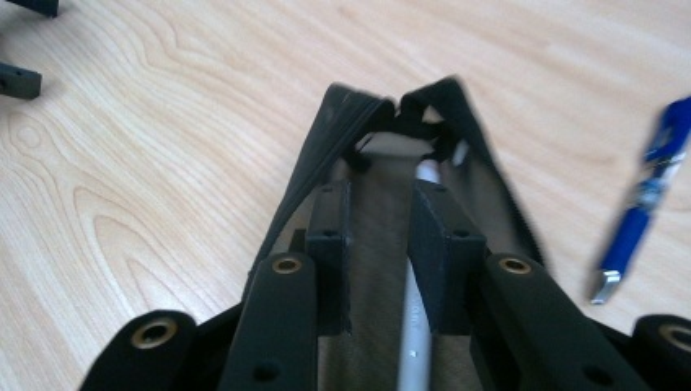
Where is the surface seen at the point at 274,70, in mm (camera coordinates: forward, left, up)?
(251, 50, 88)

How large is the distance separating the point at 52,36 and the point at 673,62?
0.458m

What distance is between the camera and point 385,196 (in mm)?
201

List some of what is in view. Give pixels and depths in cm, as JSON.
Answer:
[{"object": "blue pen", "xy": [649, 196], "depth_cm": 17.8}, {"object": "white pen", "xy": [416, 325], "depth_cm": 16.1}]

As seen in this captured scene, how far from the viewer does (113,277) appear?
193 millimetres

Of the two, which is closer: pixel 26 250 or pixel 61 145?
pixel 26 250

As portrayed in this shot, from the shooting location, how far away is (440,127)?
181 mm

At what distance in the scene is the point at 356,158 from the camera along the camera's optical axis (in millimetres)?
205

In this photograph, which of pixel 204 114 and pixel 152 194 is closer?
pixel 152 194

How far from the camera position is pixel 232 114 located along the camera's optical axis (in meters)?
0.237

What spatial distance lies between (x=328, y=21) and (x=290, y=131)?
0.103m

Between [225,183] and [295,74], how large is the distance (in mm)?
93

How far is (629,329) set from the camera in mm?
161

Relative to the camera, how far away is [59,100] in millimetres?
257

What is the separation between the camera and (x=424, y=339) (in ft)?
0.519

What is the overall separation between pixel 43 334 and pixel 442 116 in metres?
0.227

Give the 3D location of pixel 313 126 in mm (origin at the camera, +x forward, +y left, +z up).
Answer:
(151, 13, 29)

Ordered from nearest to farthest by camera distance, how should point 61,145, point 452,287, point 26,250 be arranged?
point 452,287 < point 26,250 < point 61,145
